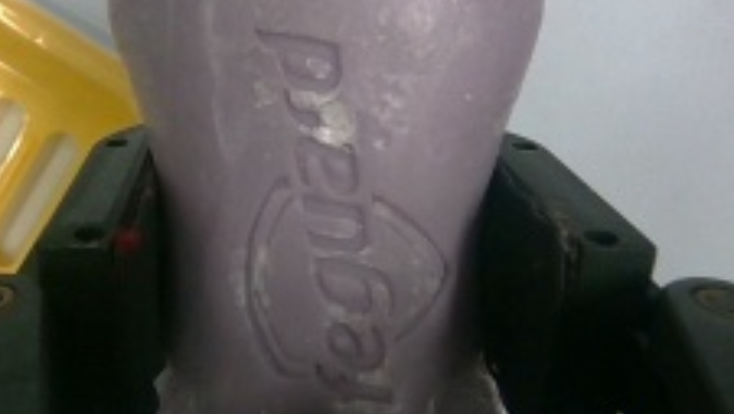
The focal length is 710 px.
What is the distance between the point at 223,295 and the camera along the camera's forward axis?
0.267 ft

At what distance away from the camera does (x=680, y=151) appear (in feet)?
0.71

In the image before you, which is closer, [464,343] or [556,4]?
[464,343]

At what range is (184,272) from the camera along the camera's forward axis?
8.4 cm

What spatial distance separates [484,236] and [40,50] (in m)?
0.12

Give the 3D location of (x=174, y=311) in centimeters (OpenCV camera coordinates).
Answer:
(-2.4, 1.3, 8.6)

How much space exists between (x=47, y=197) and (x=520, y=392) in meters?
0.15

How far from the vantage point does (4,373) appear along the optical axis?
58mm

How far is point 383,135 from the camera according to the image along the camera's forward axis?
0.08 m

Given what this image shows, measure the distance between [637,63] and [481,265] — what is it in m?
0.14

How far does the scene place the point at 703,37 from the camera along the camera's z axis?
211mm

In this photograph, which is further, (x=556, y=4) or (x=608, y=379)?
(x=556, y=4)

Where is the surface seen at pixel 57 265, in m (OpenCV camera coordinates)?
(-0.032, 0.006, 0.069)

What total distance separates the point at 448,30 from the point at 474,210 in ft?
0.08

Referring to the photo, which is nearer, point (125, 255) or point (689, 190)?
point (125, 255)

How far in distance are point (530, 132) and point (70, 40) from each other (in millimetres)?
128

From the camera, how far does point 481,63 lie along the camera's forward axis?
0.08 metres

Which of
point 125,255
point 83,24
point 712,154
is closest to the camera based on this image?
point 125,255

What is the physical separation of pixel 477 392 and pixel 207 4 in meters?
0.06

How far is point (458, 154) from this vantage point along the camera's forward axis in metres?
0.09

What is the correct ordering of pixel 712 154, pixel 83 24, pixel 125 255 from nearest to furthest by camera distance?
1. pixel 125 255
2. pixel 83 24
3. pixel 712 154

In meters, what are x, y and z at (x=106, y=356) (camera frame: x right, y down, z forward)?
(-0.028, 0.016, 0.073)

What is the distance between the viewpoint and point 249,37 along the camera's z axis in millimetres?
76
